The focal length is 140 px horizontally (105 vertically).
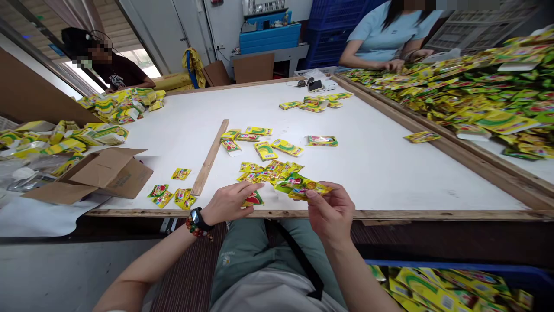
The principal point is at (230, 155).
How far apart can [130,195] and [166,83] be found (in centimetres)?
218.9

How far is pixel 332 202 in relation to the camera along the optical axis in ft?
0.750

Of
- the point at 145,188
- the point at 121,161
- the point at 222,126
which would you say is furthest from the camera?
the point at 222,126

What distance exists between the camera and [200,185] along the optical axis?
43.7 centimetres

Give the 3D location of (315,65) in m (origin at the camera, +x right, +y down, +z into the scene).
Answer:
(1.271, -1.803, 2.034)

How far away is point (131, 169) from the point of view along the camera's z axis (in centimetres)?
43.6

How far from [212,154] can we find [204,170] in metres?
0.092

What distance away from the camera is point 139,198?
461mm

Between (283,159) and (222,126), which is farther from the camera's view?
(222,126)

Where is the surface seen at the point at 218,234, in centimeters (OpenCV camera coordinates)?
(-3.7, 32.0, 41.8)

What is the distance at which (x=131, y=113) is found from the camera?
2.765ft

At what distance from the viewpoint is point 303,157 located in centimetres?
47.9

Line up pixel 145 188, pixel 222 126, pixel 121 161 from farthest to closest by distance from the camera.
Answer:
pixel 222 126 > pixel 145 188 > pixel 121 161

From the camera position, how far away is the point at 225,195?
292 millimetres

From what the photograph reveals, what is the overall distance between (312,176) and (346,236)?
25.6 centimetres

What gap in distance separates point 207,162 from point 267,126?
14.43 inches

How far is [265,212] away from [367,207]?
27.2 cm

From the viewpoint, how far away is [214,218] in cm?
27.8

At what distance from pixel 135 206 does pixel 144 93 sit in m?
0.923

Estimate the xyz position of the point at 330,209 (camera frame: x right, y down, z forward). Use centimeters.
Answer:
(15.2, 10.8, 20.6)

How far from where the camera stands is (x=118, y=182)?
40.2cm

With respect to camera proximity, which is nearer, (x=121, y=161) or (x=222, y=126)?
(x=121, y=161)
